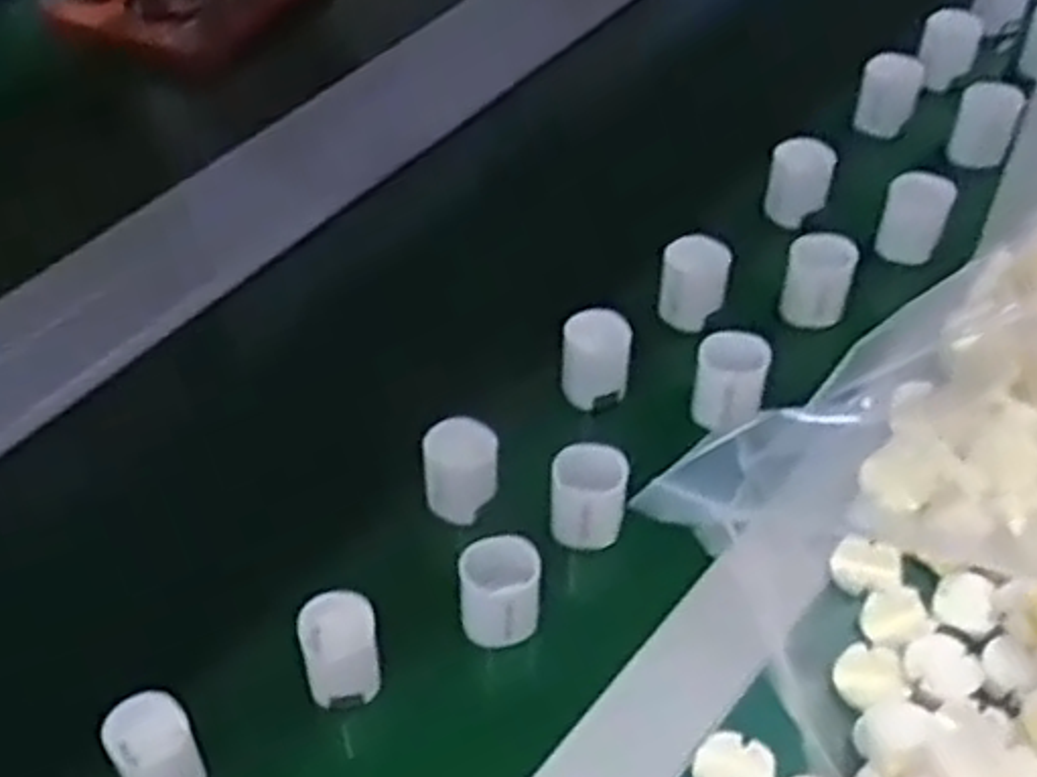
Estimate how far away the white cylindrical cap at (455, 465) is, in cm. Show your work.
Edges: (459, 416), (459, 526)
True span ≈ 4.8 cm
Span in pixels = 526 − 416 = 110 px
Focal length ≈ 1200 px
Distance = focal length × true span ÷ span in pixels = 1200 × 4.8 ÷ 110 = 52.4 cm
